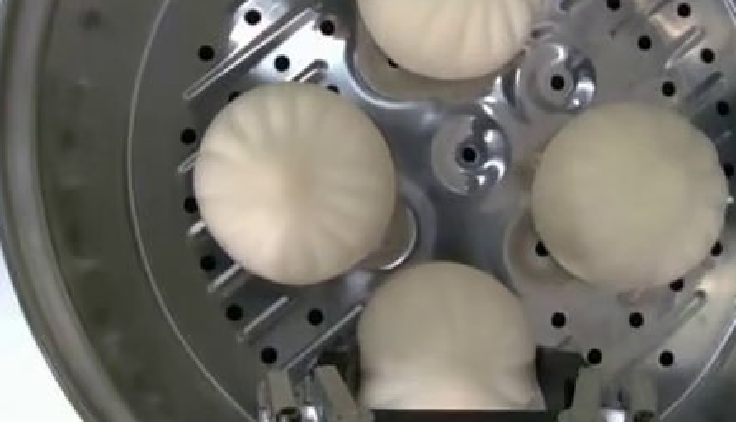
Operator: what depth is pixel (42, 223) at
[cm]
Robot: About 16.9 cm.
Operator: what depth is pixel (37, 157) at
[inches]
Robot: I'd estimate 6.8 in.
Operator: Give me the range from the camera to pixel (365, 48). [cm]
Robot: I'd estimate 23.4 cm.
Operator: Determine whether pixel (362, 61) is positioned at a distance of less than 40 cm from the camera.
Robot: yes
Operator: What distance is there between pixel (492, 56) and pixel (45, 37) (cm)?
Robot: Roughly 14.8 cm in a straight line.
